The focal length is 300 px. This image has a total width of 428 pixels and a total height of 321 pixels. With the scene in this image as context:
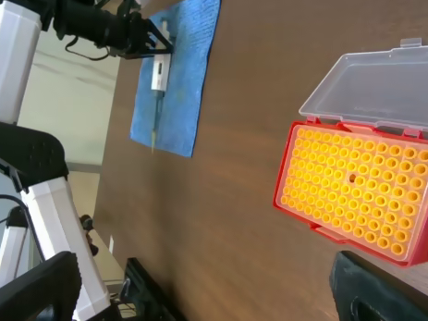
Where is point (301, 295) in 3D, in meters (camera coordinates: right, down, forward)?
(0.093, 0.144, 0.323)

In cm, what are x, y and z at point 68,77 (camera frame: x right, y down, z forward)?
(-70.2, -40.2, 143.7)

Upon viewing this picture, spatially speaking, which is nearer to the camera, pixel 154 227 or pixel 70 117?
pixel 154 227

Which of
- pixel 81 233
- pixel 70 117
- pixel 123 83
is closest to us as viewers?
pixel 81 233

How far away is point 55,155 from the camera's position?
1.370 ft

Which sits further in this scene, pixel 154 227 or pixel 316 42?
pixel 154 227

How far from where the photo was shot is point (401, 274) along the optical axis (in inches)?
9.91

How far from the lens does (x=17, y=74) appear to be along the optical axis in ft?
1.39

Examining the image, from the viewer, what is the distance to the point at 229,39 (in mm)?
474

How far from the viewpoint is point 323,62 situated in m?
0.34

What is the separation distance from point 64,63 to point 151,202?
3.701 feet

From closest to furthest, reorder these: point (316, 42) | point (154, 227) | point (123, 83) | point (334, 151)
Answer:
point (334, 151), point (316, 42), point (154, 227), point (123, 83)

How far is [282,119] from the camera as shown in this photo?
37.1 centimetres

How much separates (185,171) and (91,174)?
44.20 inches

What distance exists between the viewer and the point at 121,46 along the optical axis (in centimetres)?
54.0

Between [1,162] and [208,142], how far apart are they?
29.0cm

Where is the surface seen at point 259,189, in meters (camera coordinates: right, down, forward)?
(0.058, 0.037, 0.389)

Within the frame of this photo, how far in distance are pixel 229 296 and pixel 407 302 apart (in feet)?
1.24

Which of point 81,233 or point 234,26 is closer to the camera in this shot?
point 81,233

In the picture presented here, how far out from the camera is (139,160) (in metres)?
0.70

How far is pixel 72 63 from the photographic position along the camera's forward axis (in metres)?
1.44

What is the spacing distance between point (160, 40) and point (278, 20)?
0.28 meters

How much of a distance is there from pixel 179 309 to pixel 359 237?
0.38 metres
